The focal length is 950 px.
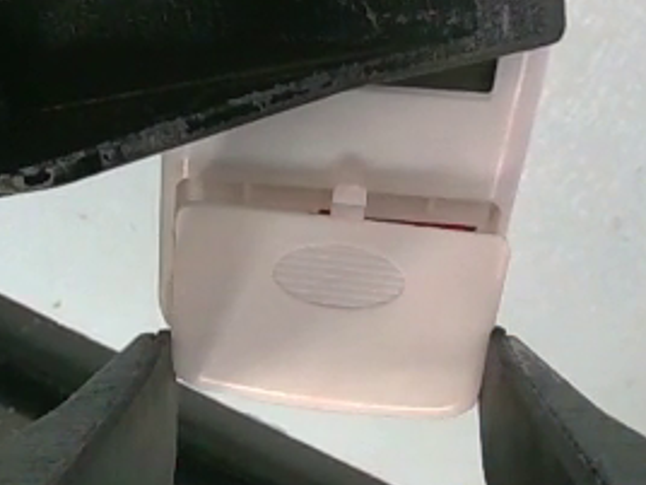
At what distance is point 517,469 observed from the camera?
11.0 cm

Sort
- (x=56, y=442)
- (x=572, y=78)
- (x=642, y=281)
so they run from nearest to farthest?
(x=56, y=442)
(x=572, y=78)
(x=642, y=281)

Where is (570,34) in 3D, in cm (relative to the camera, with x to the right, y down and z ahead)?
(8.1, -6.8, 30.8)

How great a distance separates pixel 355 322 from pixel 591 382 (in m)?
0.239

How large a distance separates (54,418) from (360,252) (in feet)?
0.170

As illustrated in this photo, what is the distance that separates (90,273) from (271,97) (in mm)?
246

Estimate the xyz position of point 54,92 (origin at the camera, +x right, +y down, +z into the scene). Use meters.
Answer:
(-0.033, -0.018, 0.116)

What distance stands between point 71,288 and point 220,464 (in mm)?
96

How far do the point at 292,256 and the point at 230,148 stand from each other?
18mm

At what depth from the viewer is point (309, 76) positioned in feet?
0.381

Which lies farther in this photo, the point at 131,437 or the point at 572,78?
the point at 572,78

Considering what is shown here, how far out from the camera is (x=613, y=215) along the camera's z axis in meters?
0.330

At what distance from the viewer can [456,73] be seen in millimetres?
129

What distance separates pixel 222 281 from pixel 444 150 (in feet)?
0.123

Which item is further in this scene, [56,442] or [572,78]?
[572,78]

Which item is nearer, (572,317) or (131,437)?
(131,437)

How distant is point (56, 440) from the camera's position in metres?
0.100

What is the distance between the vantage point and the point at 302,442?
0.377 metres

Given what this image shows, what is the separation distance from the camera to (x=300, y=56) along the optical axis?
116 millimetres

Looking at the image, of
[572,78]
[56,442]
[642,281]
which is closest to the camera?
[56,442]

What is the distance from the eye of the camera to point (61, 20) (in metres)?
0.111

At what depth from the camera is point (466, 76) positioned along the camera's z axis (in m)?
0.129

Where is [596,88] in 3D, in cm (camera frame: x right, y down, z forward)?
(9.2, -5.2, 31.4)
